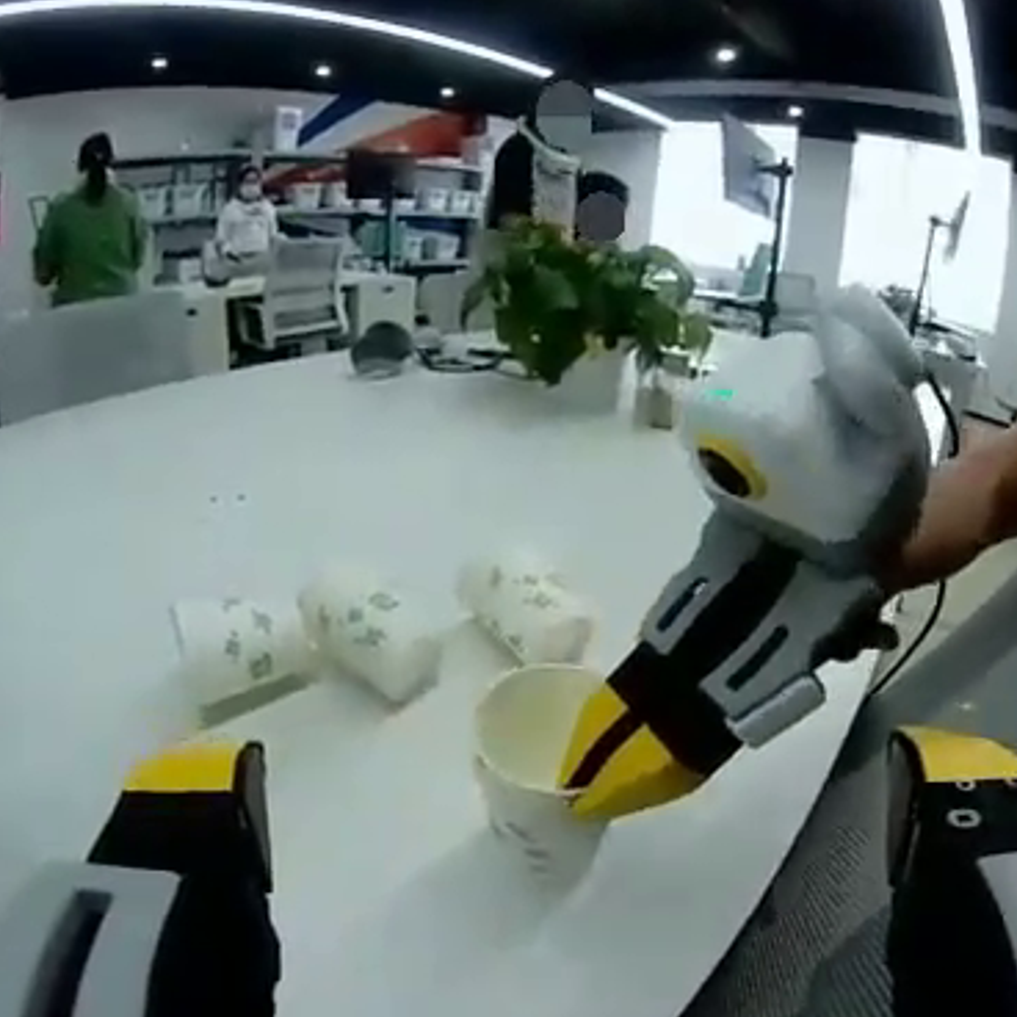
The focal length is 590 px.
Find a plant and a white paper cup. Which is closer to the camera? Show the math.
Plant: pixel (570, 299), depth ≈ 80.1 cm
White paper cup: pixel (526, 714), depth ≈ 24.5 cm
Comparison: 24.5 < 80.1
Closer: white paper cup
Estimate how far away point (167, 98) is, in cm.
328.7
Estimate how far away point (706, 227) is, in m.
5.444
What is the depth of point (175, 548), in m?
0.452
